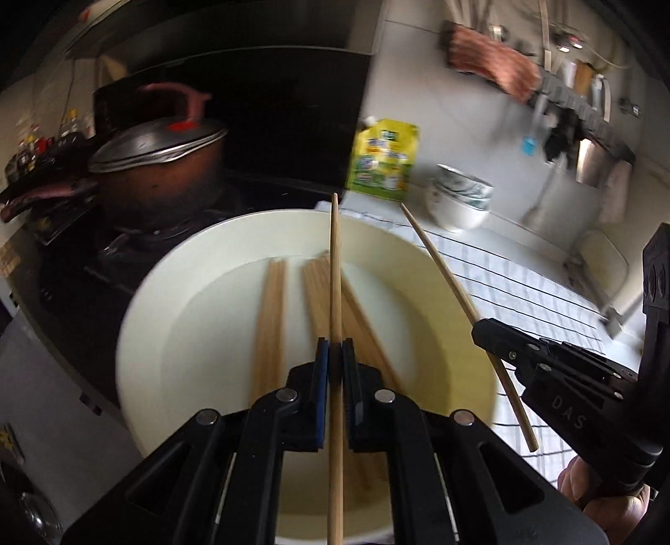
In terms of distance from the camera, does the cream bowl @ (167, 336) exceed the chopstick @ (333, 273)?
Yes

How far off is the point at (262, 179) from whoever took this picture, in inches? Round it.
Approximately 21 in.

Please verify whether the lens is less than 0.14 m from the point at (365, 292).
No

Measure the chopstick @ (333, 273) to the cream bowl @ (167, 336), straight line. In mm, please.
Close to 168 mm.

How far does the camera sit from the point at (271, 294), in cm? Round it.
I'd estimate 26 cm.

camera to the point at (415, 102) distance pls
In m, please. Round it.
Roughly 0.43 m from the viewpoint.

